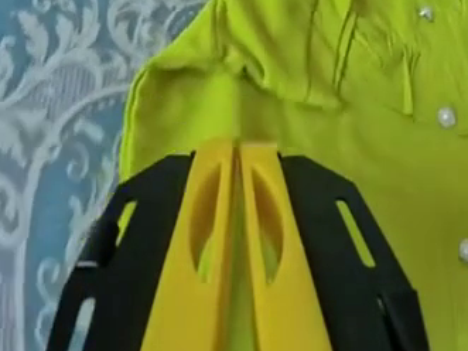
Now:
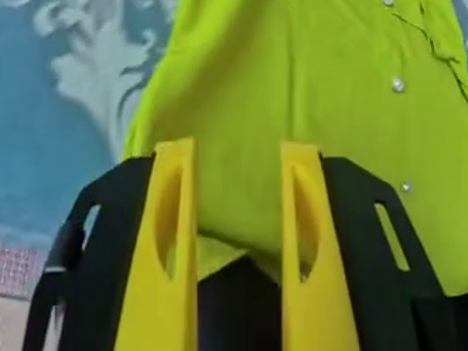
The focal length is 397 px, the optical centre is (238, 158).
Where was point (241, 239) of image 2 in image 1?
out of view
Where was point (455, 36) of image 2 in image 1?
out of view
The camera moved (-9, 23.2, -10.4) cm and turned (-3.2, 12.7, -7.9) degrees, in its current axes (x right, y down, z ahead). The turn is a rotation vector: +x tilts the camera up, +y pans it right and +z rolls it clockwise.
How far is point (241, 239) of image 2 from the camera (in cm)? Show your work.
In image 1: out of view, so can't triangulate
Estimated depth ≈ 38.0 cm
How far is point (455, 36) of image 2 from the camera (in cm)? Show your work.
In image 1: out of view, so can't triangulate
Estimated depth ≈ 86.9 cm
